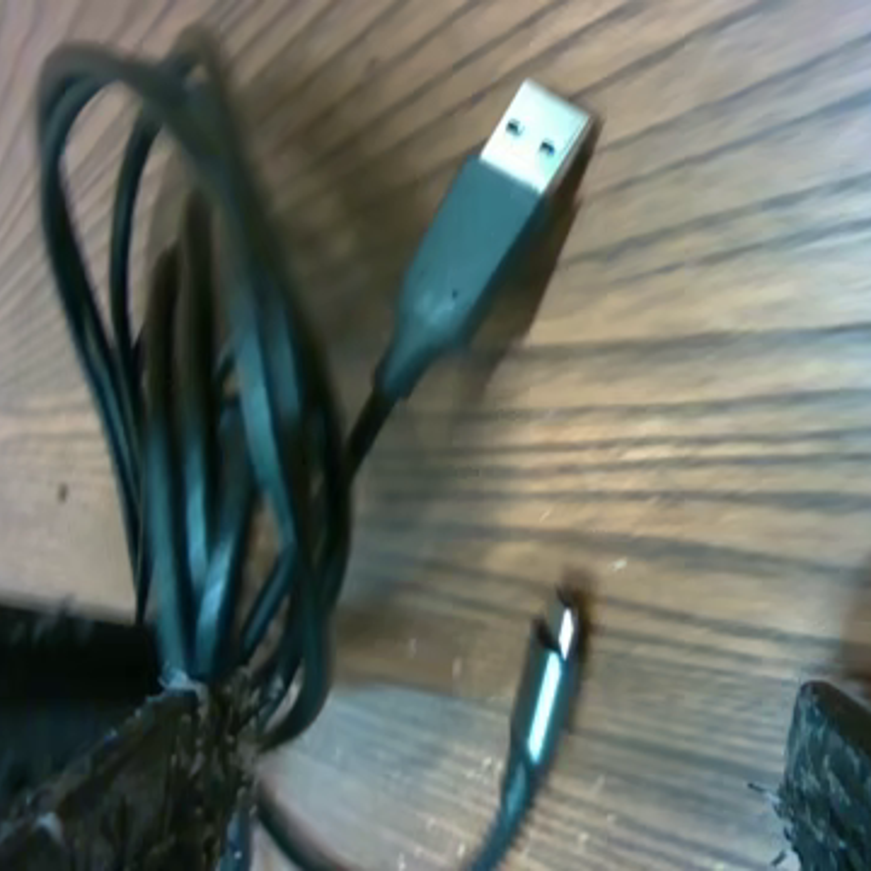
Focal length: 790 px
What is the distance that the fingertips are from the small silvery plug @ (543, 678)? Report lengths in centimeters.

4 cm

